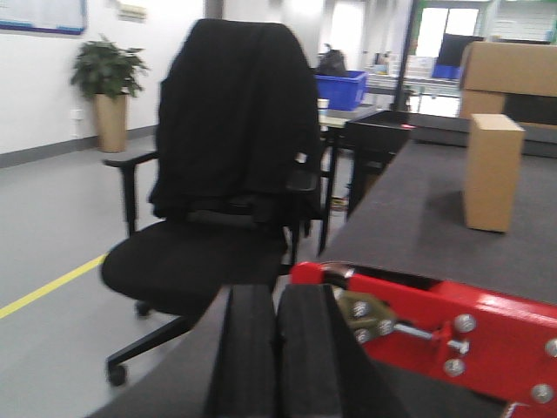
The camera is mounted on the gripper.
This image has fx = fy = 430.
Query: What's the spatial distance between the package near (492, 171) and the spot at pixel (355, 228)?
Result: approx. 0.20 metres
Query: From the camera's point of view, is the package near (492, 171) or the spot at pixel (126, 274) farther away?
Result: the spot at pixel (126, 274)
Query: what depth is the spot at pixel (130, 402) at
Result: approx. 0.06 metres
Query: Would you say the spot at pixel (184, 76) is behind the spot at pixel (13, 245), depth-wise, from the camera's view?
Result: no
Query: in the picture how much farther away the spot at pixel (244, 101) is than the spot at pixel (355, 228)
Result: approx. 0.68 metres
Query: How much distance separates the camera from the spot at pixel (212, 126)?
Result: approx. 1.37 metres
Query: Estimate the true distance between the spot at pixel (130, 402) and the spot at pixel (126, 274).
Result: approx. 1.14 metres
